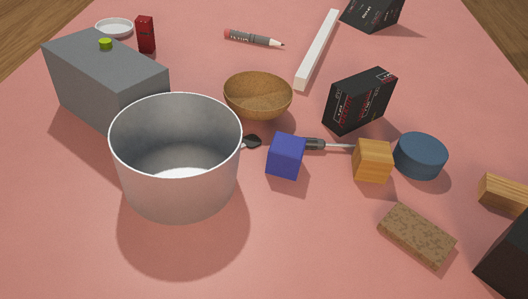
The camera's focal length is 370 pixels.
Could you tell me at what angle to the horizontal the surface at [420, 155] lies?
0°.
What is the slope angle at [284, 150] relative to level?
1°.
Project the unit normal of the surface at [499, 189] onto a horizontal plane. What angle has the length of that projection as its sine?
0°.
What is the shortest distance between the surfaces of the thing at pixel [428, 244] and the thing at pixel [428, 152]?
5 centimeters.
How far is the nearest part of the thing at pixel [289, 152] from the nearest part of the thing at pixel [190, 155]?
3 centimeters.
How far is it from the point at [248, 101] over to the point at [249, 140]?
8 centimeters.
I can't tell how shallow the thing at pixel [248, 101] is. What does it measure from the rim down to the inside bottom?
3 centimeters.
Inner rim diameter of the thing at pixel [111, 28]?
5 centimeters.
